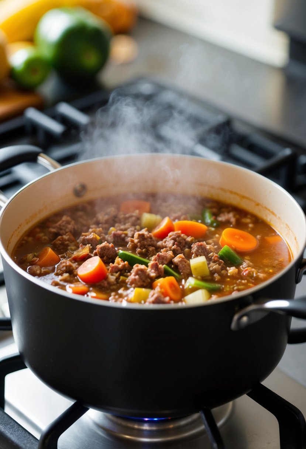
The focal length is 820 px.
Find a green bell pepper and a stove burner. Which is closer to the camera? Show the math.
Green bell pepper: pixel (73, 42), depth ≈ 103.4 cm
Stove burner: pixel (158, 426), depth ≈ 60.3 cm
Compare the depths: 60.3 < 103.4
Closer to the camera: stove burner
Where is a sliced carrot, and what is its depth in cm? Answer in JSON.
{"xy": [238, 239], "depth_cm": 68.5}
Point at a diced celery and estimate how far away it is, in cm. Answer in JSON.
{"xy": [201, 284], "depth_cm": 61.8}
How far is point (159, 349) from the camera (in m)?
0.524
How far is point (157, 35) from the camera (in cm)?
128.0
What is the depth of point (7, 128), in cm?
96.3
